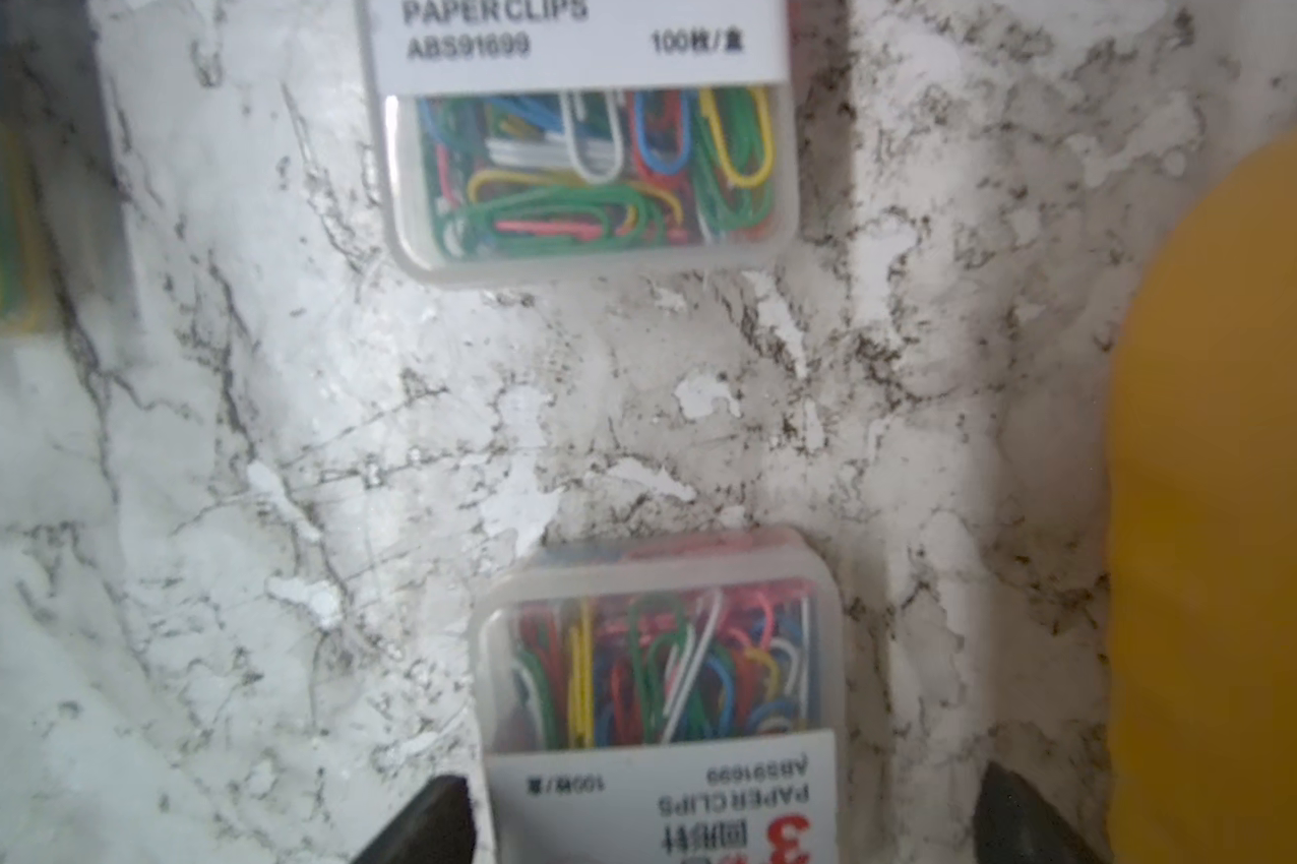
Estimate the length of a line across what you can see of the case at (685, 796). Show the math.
Physical size ≈ 4.8 cm
Edge pixels: (492, 814), (842, 782)
Size in pixels = √((842 - 492)² + (814 - 782)²) = 351 px
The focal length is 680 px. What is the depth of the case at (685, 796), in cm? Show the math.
Depth = focal length × physical size / size in pixels = 680 × 4.8 / 351 = 9.3 cm
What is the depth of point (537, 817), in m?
0.092
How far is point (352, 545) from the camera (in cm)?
11.3
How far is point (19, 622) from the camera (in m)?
0.112
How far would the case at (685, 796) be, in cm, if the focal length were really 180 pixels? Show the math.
Depth = focal length × physical size / size in pixels = 180 × 4.8 / 351 = 2.5 cm
